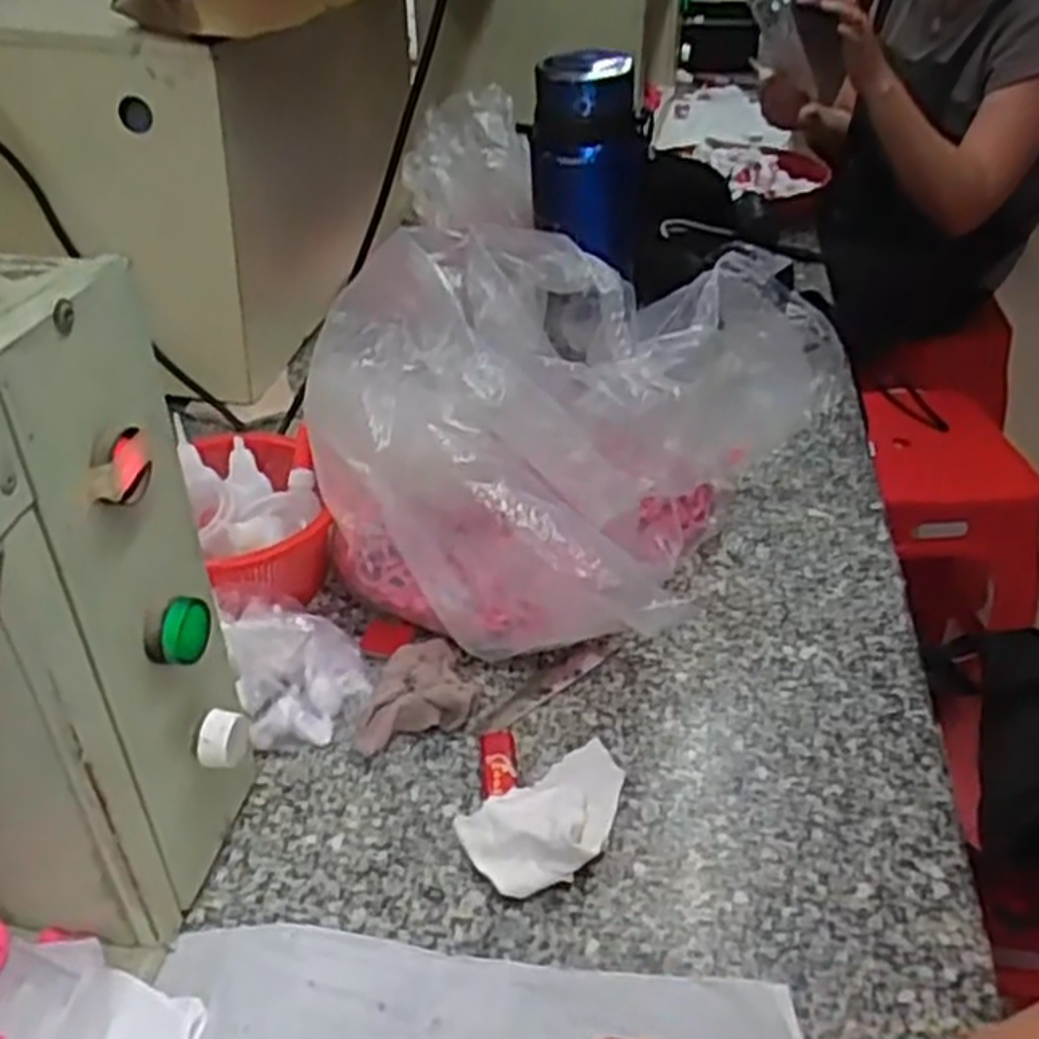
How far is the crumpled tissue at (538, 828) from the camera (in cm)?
49.5
